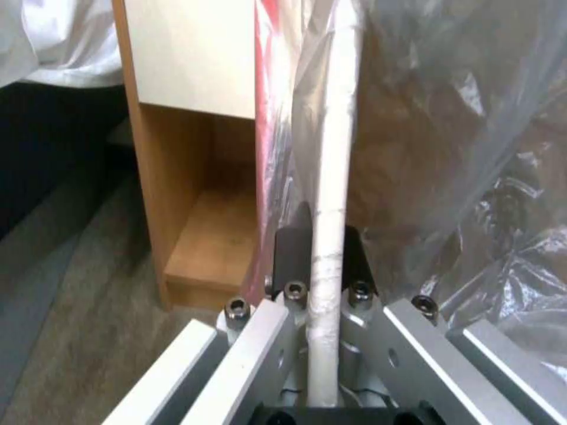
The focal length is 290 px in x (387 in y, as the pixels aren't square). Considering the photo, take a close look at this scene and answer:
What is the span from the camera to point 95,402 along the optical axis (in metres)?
0.387

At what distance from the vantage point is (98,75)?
35.2 cm

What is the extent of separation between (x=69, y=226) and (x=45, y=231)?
0.080 metres

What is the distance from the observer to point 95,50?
14.62 inches

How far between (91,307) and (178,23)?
1.248ft

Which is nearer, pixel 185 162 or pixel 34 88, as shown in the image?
pixel 34 88

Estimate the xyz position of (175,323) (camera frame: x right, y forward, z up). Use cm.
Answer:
(-17.5, 46.9, -13.6)

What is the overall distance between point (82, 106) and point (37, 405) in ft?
0.990

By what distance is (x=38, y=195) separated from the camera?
13.22 inches

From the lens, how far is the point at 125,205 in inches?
24.97

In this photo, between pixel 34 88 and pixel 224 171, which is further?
pixel 224 171

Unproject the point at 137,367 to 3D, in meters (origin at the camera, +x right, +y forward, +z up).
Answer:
(-0.214, 0.421, -0.171)

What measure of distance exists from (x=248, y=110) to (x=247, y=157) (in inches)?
14.92

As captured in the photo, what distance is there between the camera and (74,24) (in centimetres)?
33.4

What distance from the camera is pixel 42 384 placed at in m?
0.393

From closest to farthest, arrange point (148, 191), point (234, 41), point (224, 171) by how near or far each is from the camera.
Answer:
1. point (234, 41)
2. point (148, 191)
3. point (224, 171)

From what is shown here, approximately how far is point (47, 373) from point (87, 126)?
0.267 metres

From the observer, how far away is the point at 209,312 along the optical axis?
491 mm

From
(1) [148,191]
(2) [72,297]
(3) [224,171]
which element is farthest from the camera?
(3) [224,171]

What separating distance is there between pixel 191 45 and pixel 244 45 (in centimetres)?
5.8

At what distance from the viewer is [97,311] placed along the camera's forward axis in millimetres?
471

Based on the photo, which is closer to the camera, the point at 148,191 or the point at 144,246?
the point at 148,191

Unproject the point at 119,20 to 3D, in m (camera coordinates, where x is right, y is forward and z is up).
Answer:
(-0.174, 0.304, 0.153)
